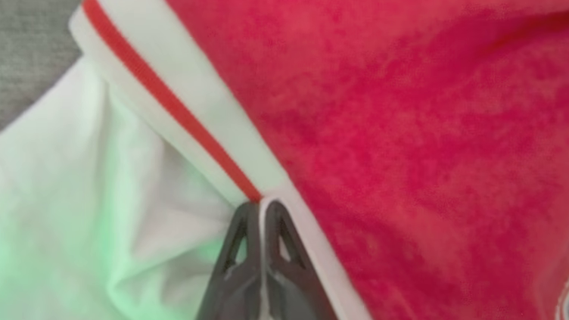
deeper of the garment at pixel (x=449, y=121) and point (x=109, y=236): garment at pixel (x=449, y=121)
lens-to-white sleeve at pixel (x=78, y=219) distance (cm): 8.7
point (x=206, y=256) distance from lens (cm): 9.9
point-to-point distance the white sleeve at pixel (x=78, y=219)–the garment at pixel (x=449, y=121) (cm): 10.7
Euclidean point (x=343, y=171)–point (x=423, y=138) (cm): 2.8
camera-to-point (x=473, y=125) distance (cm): 11.7
